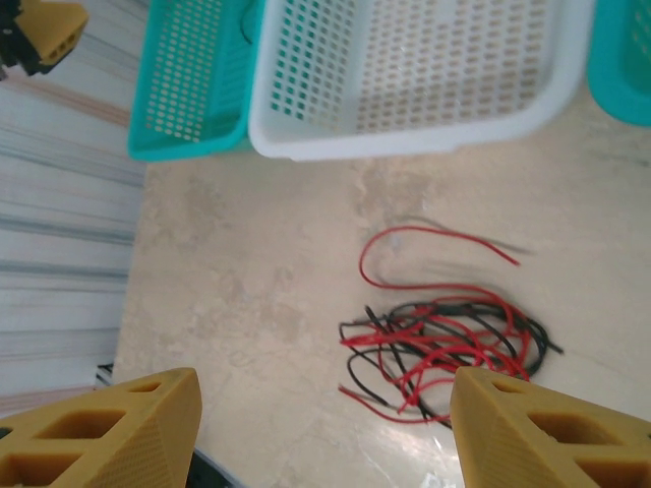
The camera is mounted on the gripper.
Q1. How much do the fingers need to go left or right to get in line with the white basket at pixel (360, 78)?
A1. I'd say 0.034 meters right.

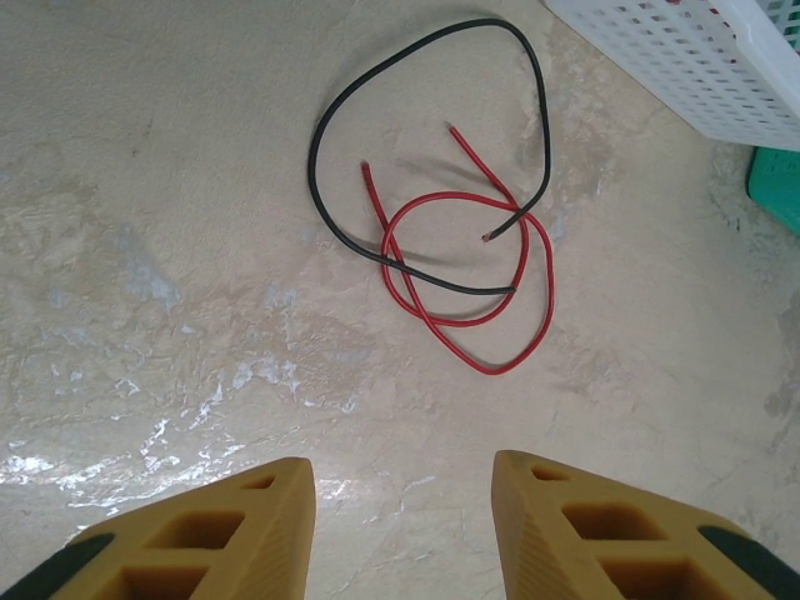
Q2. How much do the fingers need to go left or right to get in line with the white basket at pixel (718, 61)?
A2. I'd say 0.156 meters right.

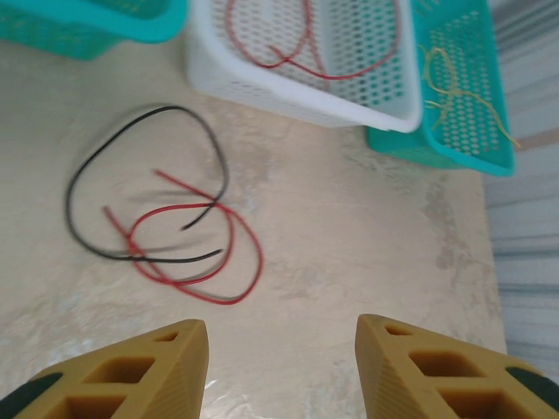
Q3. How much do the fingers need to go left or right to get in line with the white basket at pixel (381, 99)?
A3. I'd say 0.118 meters right.

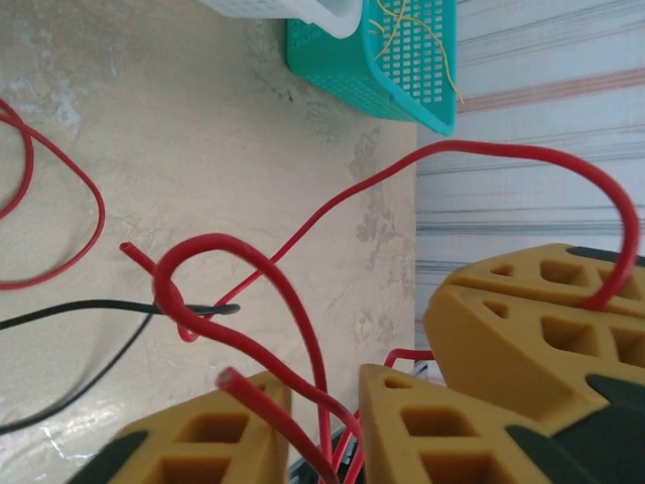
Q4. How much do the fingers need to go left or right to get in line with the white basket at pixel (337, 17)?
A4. I'd say 0.010 meters right.

